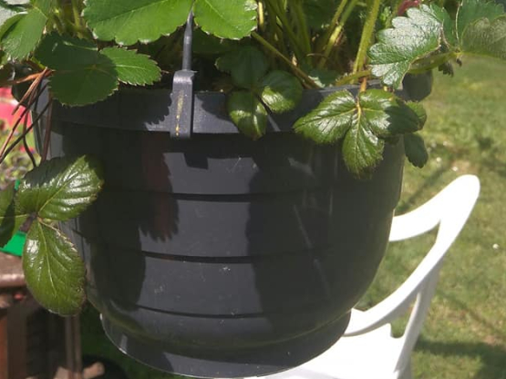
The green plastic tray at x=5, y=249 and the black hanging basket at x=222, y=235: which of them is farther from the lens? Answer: The green plastic tray.
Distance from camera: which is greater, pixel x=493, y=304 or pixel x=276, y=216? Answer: Pixel x=493, y=304.
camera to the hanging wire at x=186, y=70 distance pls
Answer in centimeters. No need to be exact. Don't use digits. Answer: Eighty-six centimetres.
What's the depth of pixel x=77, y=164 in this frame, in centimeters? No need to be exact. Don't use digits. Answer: Ninety centimetres.
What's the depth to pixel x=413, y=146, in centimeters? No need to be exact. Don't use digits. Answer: Ninety-five centimetres.
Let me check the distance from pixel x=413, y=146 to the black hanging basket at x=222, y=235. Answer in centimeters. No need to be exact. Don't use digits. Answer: Seventeen centimetres.
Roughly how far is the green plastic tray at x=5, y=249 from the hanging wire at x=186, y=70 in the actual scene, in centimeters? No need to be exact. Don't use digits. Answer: One hundred twenty-two centimetres.
